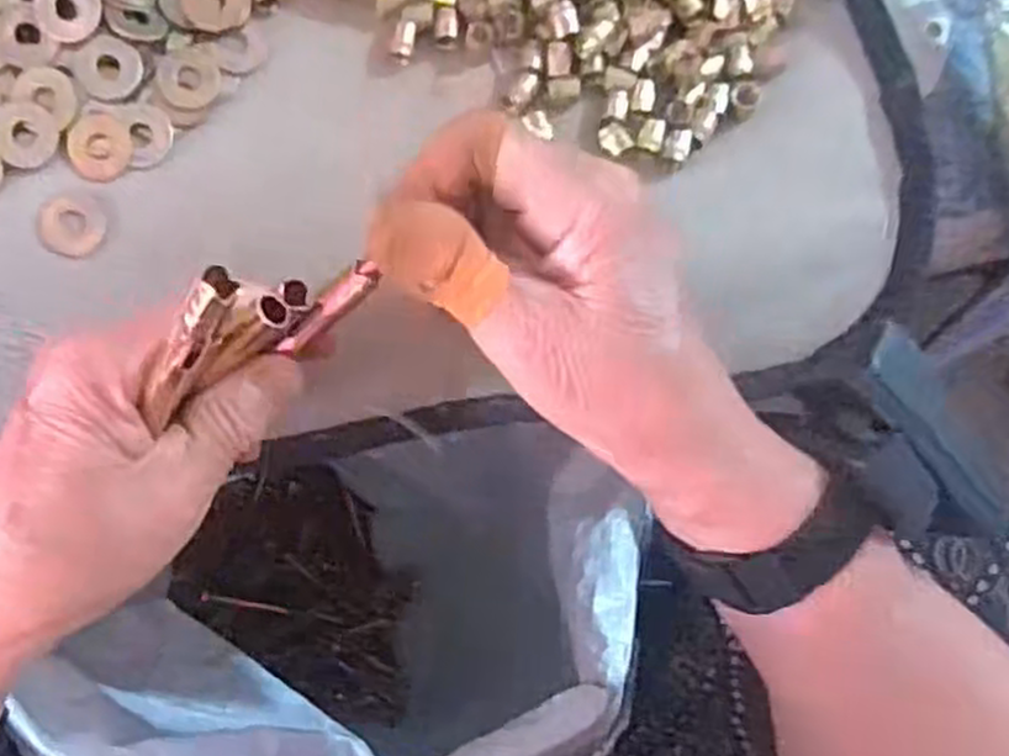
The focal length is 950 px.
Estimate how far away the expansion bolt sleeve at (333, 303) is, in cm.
27.3
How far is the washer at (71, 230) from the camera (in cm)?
31.5
